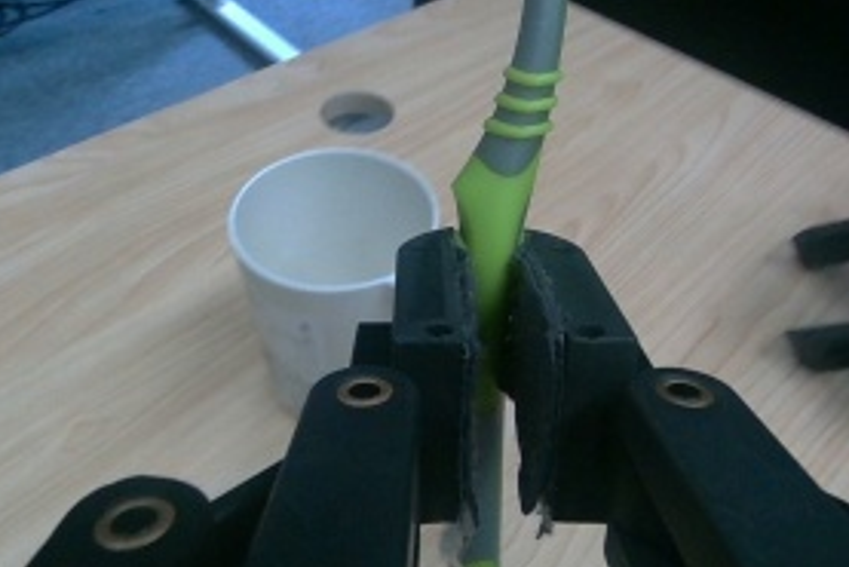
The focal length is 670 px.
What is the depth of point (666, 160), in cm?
43.4
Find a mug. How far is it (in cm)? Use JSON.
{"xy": [335, 258], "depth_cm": 29.4}
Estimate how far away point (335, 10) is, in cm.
178.0
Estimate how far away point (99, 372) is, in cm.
30.3
